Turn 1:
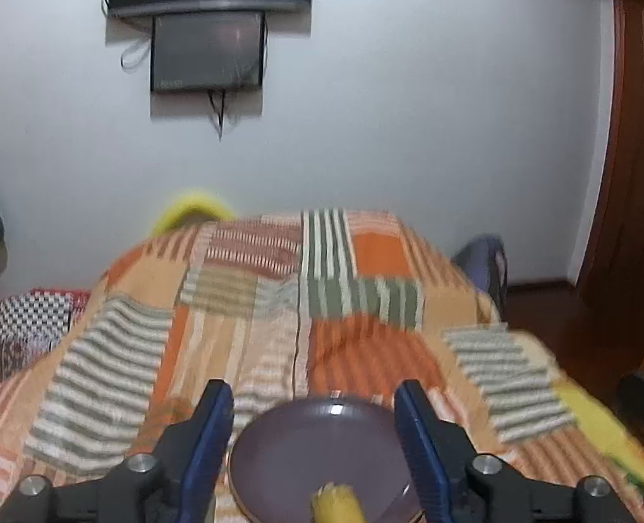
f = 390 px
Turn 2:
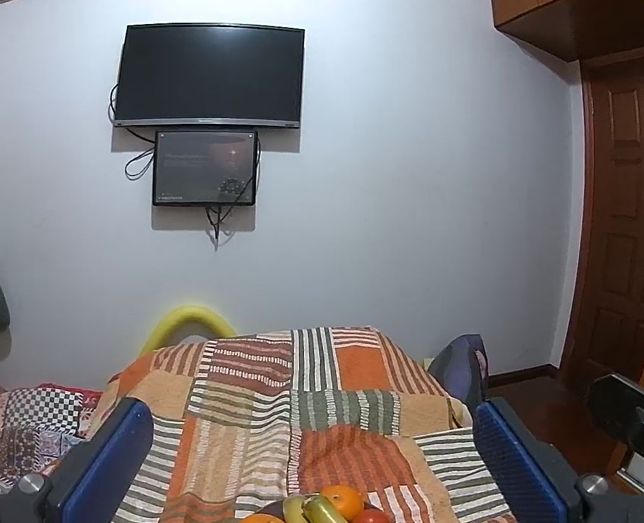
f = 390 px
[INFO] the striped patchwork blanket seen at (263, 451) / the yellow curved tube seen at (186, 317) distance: 104 centimetres
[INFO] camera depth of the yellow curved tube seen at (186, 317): 149 centimetres
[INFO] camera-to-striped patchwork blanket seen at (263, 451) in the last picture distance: 55 centimetres
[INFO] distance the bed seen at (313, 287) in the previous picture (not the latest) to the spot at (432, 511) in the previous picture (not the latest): 59 centimetres
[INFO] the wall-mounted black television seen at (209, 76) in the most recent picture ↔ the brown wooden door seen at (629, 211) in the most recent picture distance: 215 centimetres
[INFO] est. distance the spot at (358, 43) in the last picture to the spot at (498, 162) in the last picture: 92 centimetres
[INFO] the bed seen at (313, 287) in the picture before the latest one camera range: 66 centimetres
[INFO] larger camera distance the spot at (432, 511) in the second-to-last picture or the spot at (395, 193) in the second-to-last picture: The spot at (395, 193) in the second-to-last picture
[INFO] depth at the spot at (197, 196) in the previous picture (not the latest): 142 centimetres
